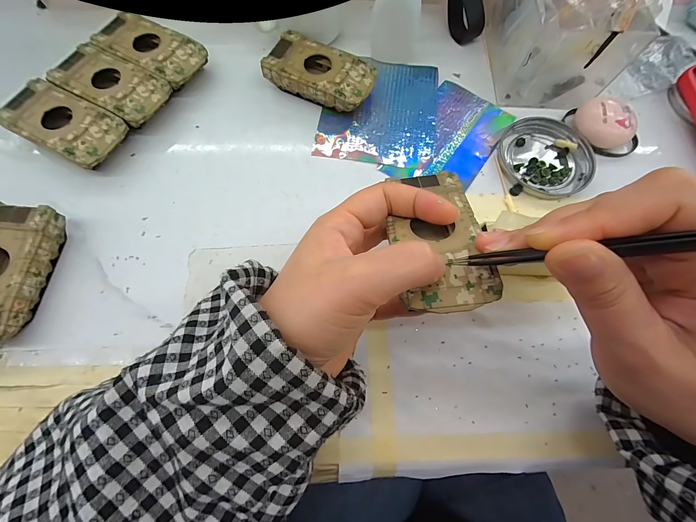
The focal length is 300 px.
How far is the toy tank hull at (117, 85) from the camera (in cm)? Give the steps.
Edges: (66, 57), (159, 109)
True size: about 9.4 cm
Apparent size = sqrt((159 - 66)^2 + (109 - 57)^2) = 107 px
Distance from the camera = focal length * true size / apparent size = 300 * 9.4 / 107 = 26.4 cm
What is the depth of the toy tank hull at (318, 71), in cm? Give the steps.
Edges: (269, 52), (370, 93)
True size: about 9.9 cm
Apparent size = sqrt((370 - 269)^2 + (93 - 52)^2) = 109 px
Distance from the camera = focal length * true size / apparent size = 300 * 9.9 / 109 = 27.2 cm
